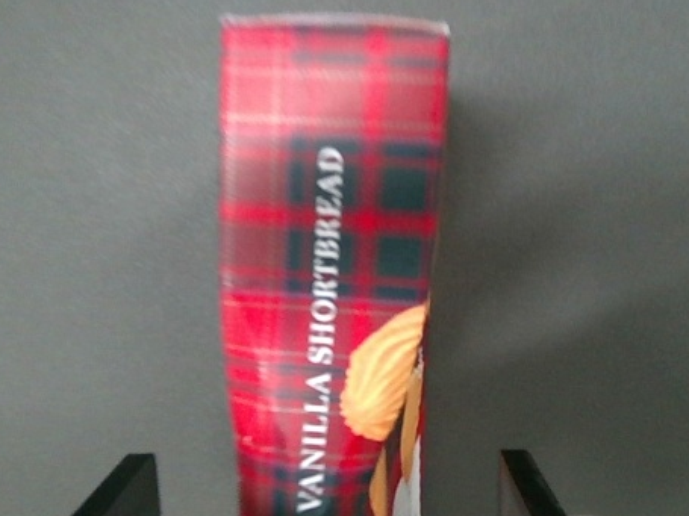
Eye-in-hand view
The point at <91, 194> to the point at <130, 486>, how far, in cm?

11.9 centimeters

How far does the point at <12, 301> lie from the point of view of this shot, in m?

0.224 meters

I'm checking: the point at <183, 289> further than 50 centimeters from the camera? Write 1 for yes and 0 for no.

0

